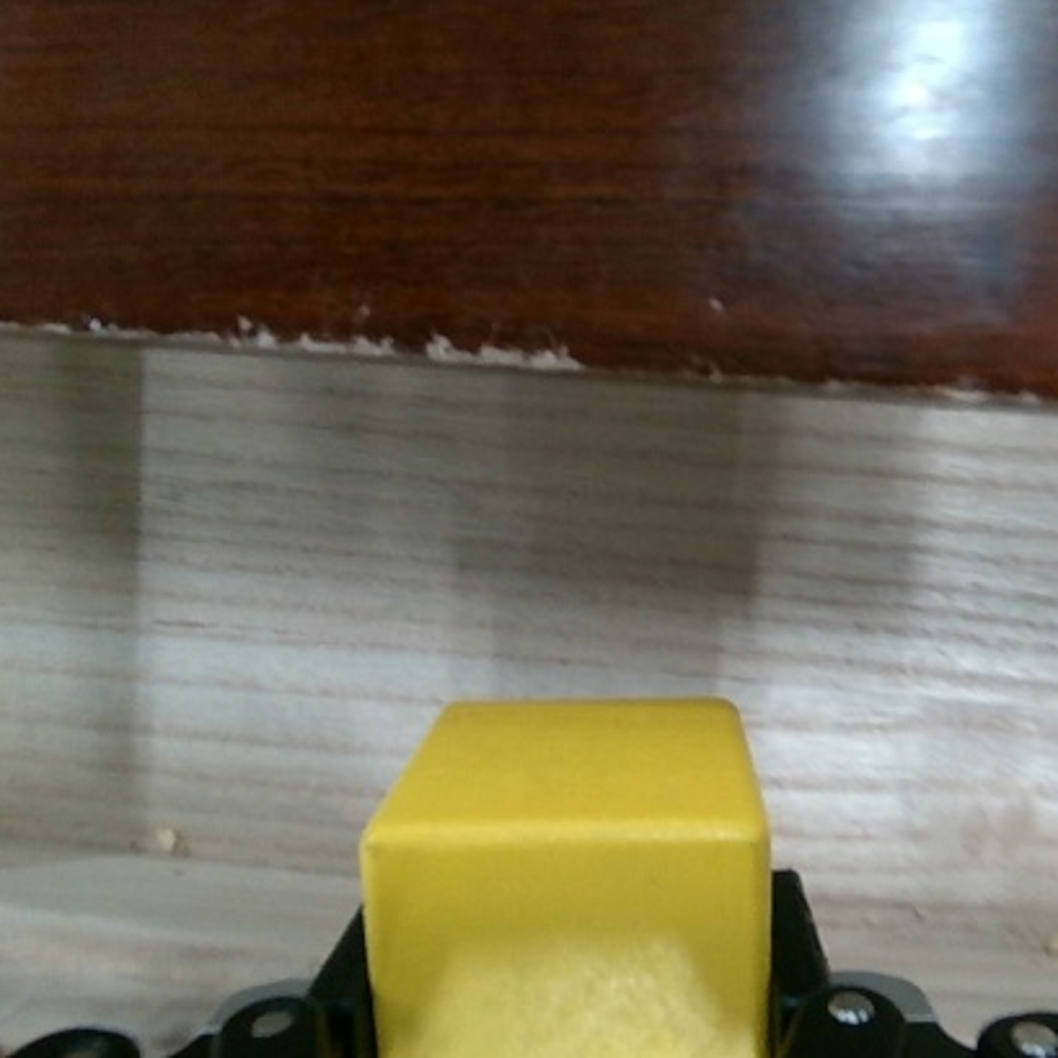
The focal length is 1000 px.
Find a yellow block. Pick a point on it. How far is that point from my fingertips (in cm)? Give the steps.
Where the fingertips would meet: pixel (587, 919), depth ≈ 16.4 cm
Yellow block: pixel (562, 854), depth ≈ 12.3 cm
Ahead = object depth - fingertip depth = 12.3 - 16.4 = -4.1 cm
Right of the fingertips ≈ 0.0 cm
Down from the fingertips ≈ -2.3 cm
Distance = √(ahead² + right² + down²) = √((-4.1)² + 0.0² + (-2.3)²) = 4.7 cm
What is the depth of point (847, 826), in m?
0.222
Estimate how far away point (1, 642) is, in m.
0.240
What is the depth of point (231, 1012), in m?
0.116
